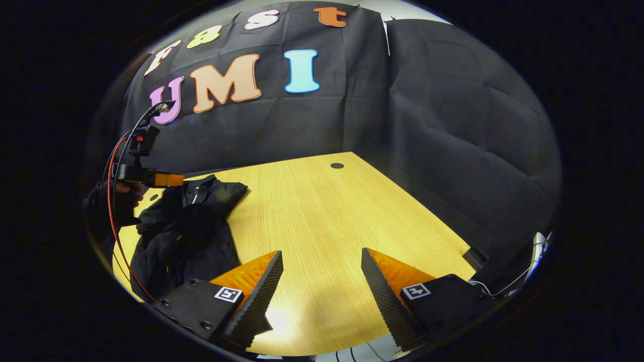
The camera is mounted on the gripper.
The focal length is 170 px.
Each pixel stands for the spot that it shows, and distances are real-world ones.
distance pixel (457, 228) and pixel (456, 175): Around 24.8 centimetres
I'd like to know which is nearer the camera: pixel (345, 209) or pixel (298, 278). Pixel (298, 278)
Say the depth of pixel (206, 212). Around 33.6 centimetres
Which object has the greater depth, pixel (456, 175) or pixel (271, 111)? Pixel (271, 111)
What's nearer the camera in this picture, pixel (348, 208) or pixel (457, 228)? Pixel (348, 208)
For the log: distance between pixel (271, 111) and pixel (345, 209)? Around 60.4 centimetres
